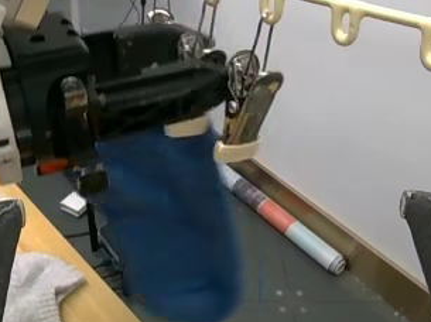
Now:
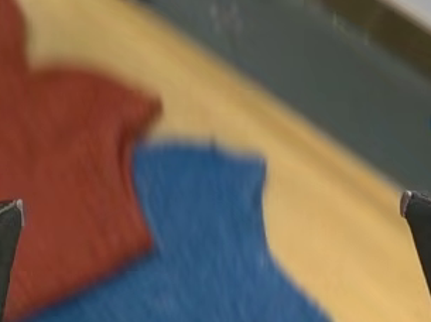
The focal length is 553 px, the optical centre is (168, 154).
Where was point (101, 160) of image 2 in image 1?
out of view
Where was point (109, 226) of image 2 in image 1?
out of view
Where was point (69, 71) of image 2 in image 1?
out of view
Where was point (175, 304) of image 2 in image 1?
out of view
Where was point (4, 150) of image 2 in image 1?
out of view
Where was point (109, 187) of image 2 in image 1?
out of view
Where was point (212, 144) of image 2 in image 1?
out of view
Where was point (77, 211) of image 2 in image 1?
out of view
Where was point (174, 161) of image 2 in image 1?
out of view
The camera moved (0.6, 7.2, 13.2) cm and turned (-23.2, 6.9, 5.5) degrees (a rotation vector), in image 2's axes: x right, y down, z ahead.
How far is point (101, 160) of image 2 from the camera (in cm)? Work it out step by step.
In image 1: out of view, so can't triangulate
Estimated depth ≈ 21.2 cm
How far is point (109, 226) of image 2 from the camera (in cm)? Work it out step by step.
In image 1: out of view, so can't triangulate
Estimated depth ≈ 19.8 cm
